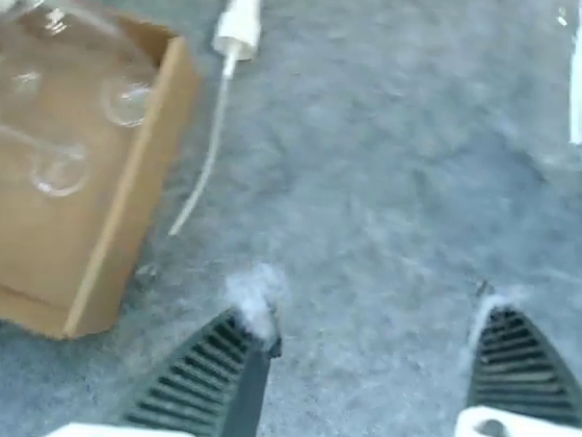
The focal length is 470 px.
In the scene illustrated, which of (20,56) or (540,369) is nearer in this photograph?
(540,369)

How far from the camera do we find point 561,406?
0.080 metres

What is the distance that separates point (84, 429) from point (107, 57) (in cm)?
25.2

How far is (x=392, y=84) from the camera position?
259 millimetres

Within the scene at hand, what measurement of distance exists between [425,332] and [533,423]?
17.0 centimetres

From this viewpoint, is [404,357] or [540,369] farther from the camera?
[404,357]

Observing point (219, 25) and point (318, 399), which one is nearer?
point (318, 399)

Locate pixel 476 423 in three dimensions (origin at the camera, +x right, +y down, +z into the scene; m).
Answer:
(0.030, 0.033, 0.075)

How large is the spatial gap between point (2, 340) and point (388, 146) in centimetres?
24.1

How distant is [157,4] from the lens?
285 mm

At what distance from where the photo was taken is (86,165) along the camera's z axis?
0.274 metres

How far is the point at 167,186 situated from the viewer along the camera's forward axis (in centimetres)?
26.3

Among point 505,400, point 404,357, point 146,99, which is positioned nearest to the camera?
point 505,400

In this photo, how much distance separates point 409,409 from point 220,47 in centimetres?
22.2

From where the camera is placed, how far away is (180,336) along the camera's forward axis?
253 millimetres

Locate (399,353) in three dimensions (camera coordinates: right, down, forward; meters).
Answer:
(0.056, 0.069, 0.240)

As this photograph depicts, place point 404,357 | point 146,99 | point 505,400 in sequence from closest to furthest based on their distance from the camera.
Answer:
point 505,400
point 404,357
point 146,99

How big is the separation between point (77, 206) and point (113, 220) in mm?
66

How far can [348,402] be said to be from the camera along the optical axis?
0.240 meters

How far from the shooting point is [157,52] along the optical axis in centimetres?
25.4

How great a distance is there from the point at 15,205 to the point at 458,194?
9.88 inches

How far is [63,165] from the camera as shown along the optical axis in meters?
0.276

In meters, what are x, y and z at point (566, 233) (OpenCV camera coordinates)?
(0.142, 0.008, 0.239)
